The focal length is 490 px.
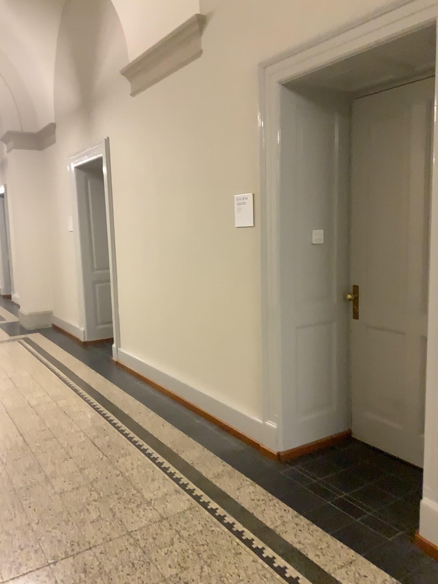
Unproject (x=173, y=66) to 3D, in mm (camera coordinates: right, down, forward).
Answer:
(-366, -1795, 3979)

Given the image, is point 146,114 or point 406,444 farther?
point 146,114

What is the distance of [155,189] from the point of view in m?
4.45

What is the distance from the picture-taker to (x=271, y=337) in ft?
10.3

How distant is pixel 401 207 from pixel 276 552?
2048 millimetres

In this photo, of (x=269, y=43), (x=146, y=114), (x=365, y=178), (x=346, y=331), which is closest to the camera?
(x=269, y=43)

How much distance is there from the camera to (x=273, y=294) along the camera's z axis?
3053mm

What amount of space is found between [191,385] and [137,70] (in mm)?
2909

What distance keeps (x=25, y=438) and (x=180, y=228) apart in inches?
79.7

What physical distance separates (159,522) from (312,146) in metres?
2.38

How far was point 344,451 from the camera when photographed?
10.7 feet

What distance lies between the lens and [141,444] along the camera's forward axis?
3.45 m

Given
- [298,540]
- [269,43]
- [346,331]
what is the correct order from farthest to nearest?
1. [346,331]
2. [269,43]
3. [298,540]

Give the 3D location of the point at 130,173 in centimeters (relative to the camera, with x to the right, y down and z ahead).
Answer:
(-89, -113, 489)

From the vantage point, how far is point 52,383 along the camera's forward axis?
484 centimetres

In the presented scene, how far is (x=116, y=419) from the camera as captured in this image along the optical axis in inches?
154

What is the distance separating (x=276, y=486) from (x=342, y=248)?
158 cm

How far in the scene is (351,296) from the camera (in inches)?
131

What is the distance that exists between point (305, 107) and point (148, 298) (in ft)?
8.02

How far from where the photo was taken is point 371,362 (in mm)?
3287

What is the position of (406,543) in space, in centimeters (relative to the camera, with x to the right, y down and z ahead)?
(90, 123, 232)

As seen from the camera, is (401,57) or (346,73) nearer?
(401,57)

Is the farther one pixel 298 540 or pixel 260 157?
pixel 260 157
